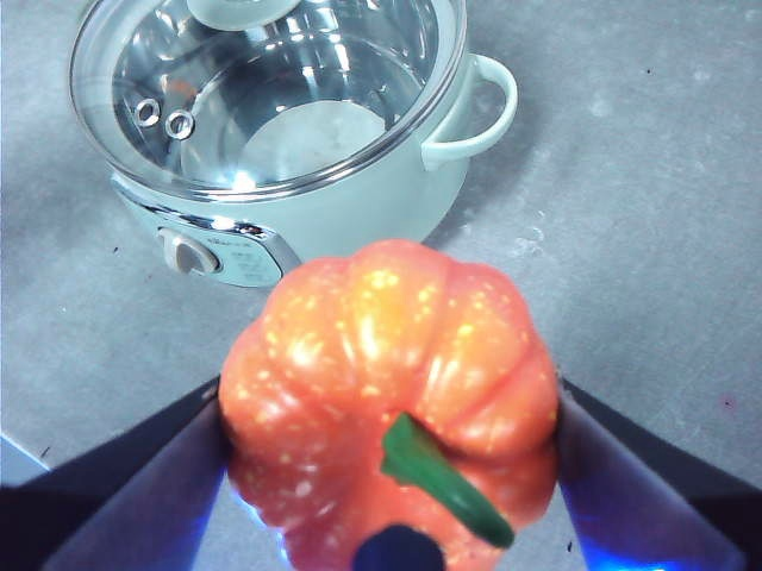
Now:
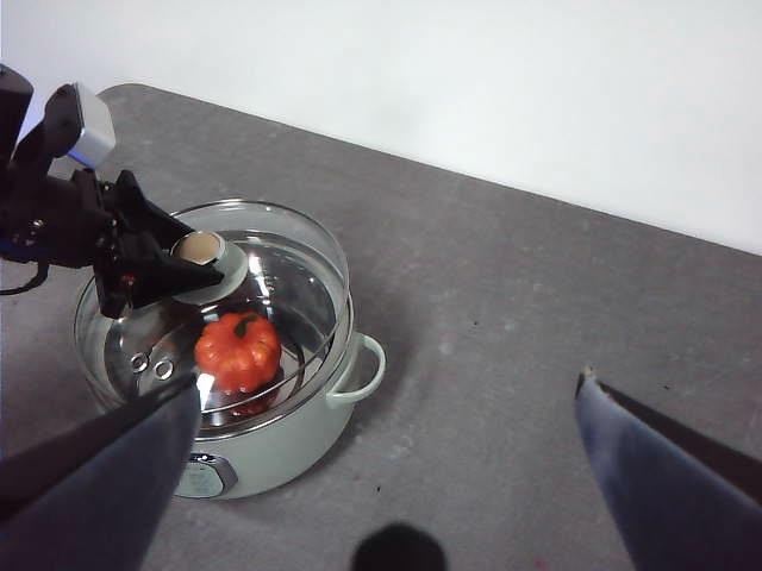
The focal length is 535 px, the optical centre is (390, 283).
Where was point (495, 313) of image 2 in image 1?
[681, 56]
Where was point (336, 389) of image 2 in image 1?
[436, 138]
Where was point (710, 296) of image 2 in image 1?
out of view
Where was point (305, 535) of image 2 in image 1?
hidden
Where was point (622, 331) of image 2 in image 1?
out of view
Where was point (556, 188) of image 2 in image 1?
out of view
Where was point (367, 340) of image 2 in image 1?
[486, 66]
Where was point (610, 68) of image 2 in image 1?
out of view
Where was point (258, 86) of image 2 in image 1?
out of view
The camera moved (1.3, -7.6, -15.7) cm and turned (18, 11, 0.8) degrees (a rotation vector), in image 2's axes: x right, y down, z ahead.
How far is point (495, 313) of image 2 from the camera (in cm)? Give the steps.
Same point in image 1: (681, 56)
Lens distortion: small
Corrected for the turn = (681, 56) rotated by (-18, -11, -0.8) degrees = (541, 243)
Shift in y = 243 - 313 = -70 px
Pixels from centre = 243 - 283 = -40 px
Depth = (focal length * move down - pixels from centre * move ahead) / shift = (535 * (-7.6) - (-40) * (-15.7)) / (-70) = (-4066 - 628) / (-70) = -4694 / (-70) = 67.1 cm
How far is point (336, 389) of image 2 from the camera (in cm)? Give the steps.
Same point in image 1: (436, 138)
Lens distortion: small
Corrected for the turn = (436, 138) rotated by (-18, -11, -0.8) degrees = (331, 310)
Shift in y = 310 - 389 = -79 px
Pixels from centre = 310 - 283 = 27 px
Depth = (focal length * move down - pixels from centre * move ahead) / shift = (535 * (-7.6) - 27 * (-15.7)) / (-79) = (-4066 - (-423.9)) / (-79) = -3642.1 / (-79) = 46.1 cm
